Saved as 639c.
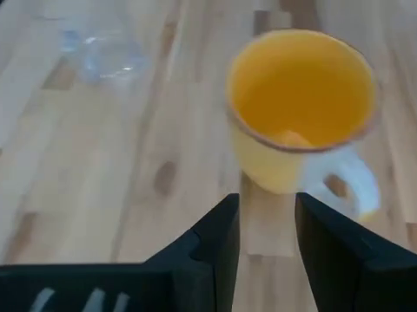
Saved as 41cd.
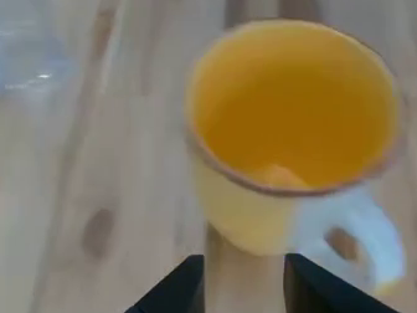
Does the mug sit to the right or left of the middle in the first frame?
right
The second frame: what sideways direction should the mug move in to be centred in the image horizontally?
left
